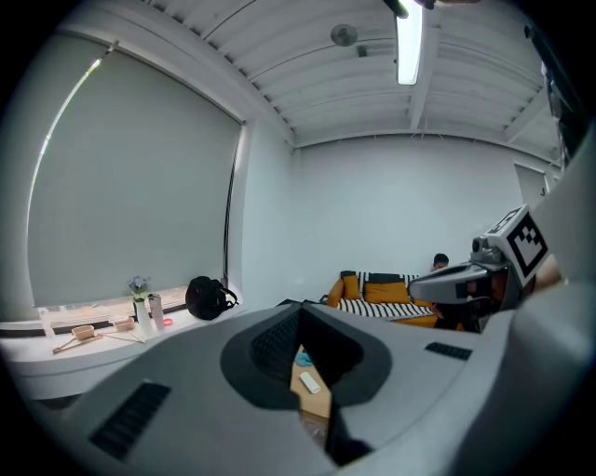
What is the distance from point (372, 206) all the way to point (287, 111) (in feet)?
5.92

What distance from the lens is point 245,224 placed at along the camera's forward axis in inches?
54.54

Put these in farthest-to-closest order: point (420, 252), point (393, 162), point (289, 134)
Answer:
point (289, 134), point (393, 162), point (420, 252)

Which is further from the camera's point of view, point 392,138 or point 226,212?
point 392,138

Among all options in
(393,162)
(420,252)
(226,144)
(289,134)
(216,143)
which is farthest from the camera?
(289,134)

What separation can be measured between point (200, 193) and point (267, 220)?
81.3 cm

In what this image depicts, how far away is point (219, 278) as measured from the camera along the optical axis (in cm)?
137.8

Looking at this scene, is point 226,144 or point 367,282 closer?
point 226,144

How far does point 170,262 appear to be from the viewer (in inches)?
36.11

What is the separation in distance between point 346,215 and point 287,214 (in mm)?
878

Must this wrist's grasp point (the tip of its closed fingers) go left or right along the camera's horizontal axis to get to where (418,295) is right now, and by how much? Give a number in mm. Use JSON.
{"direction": "right", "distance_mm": 149}

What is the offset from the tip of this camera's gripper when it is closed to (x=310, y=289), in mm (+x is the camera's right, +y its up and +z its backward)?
(176, -729, -1991)

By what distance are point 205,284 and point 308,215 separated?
64.64 inches

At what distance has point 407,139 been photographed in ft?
4.93

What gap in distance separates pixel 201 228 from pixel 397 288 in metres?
2.22

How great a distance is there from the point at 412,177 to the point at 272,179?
190.4cm

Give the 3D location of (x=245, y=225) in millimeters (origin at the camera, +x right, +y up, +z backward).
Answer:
(-547, 143, -1385)

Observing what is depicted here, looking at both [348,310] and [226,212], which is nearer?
[348,310]

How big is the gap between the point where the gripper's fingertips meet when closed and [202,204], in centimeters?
144.9

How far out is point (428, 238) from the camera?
1430 millimetres

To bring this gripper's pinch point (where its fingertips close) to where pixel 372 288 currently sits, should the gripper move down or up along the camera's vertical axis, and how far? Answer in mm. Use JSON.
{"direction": "down", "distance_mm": 550}

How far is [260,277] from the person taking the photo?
5.277ft

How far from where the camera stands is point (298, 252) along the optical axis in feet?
7.20

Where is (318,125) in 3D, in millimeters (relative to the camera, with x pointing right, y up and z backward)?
(302, 1793, -1831)

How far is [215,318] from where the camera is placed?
40.50 inches

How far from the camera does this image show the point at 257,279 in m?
1.57

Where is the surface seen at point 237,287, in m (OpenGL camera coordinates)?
(-0.646, -0.517, -1.384)
